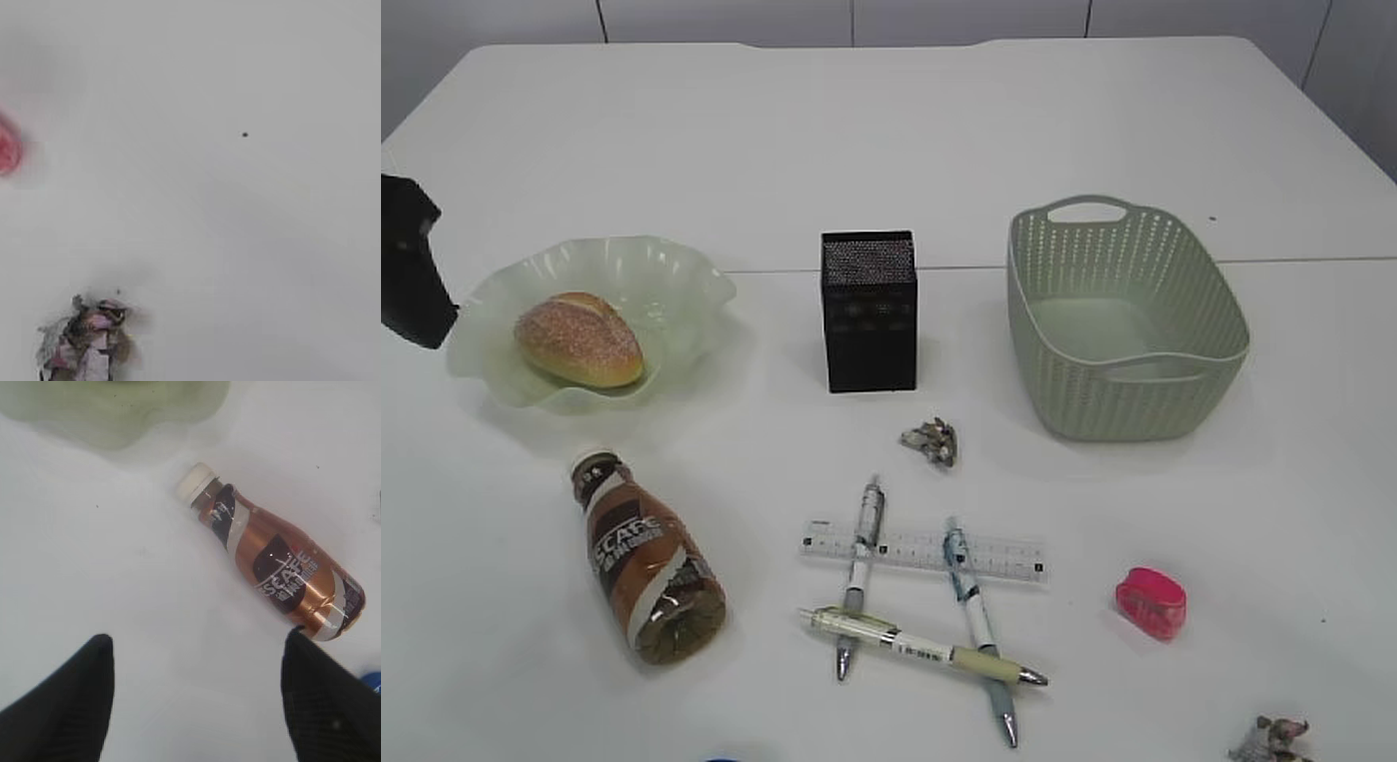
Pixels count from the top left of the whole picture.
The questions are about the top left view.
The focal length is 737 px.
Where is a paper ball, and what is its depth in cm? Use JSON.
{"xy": [80, 360], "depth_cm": 28.7}
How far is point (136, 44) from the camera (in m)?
0.300
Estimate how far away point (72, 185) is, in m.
0.306
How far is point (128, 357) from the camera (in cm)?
30.4
